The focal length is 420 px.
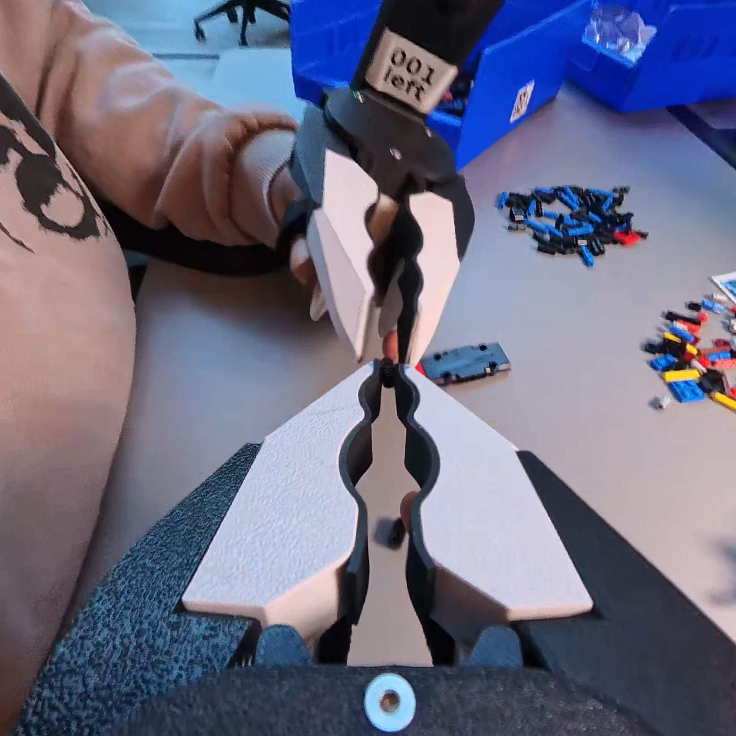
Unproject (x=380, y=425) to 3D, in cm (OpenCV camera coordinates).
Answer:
(1.0, 3.6, 25.0)

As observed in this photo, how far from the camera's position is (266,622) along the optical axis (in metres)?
0.061

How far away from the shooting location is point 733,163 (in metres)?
0.463

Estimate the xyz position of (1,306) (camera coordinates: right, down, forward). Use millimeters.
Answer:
(-160, -25, 201)

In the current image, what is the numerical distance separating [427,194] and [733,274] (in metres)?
0.296

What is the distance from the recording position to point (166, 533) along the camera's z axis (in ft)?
0.245

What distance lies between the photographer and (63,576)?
0.186 meters

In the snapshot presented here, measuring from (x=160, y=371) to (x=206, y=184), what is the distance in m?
0.134

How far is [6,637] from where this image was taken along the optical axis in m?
0.159

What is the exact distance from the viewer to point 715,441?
9.37 inches

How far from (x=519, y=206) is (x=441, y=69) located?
0.210 metres

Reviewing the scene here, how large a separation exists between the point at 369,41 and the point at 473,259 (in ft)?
0.570

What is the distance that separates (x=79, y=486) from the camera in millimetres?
208

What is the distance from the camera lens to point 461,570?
6.5cm

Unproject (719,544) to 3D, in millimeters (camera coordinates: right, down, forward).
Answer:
(182, 92, 199)

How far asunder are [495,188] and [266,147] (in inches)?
9.11

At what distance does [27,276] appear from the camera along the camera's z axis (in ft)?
0.730
